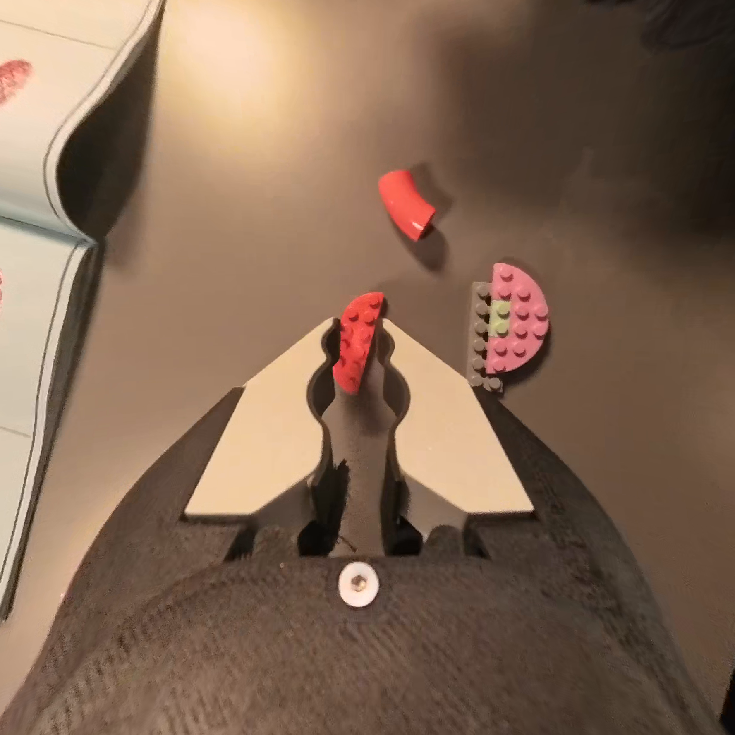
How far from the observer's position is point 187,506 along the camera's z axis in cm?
6.5

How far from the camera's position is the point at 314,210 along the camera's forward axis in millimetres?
153

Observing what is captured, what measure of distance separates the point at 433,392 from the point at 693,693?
6.5cm

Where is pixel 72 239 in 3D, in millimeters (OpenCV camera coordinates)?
(-139, -60, 153)

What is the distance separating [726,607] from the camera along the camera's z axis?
0.503ft

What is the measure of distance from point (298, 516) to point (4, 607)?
0.705ft

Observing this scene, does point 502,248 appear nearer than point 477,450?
No

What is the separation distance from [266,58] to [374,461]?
0.194 m

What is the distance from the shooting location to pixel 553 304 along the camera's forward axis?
0.493 feet

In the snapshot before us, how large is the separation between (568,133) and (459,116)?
0.048 metres

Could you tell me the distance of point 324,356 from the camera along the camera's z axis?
10.8cm

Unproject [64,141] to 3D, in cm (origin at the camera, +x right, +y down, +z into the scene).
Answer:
(-12.2, -9.1, 13.0)

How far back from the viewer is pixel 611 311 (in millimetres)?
149

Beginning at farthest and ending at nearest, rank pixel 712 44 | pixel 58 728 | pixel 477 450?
pixel 712 44 → pixel 477 450 → pixel 58 728

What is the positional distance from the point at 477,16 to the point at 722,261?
0.152 meters

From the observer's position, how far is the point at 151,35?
15.1 cm

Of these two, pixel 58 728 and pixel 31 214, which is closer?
pixel 58 728

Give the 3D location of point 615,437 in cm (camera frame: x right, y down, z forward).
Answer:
(11.2, 3.2, 15.2)

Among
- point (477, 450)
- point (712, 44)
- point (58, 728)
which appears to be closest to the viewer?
point (58, 728)

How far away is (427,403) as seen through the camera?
0.298 feet

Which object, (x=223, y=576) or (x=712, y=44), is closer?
(x=223, y=576)

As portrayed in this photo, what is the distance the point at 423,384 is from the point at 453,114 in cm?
13.1

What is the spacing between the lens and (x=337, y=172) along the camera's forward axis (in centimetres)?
15.1
